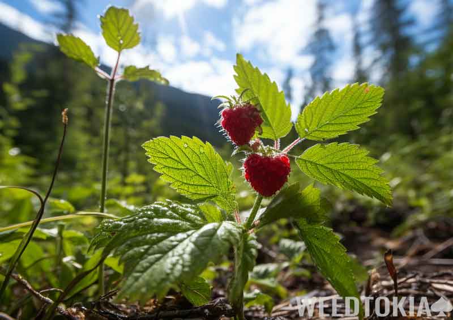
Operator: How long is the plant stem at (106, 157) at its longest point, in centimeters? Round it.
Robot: 13
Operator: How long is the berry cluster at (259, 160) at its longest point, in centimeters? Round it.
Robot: 4
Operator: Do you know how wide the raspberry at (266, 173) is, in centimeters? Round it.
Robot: 2
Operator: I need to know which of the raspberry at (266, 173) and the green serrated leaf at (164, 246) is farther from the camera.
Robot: raspberry
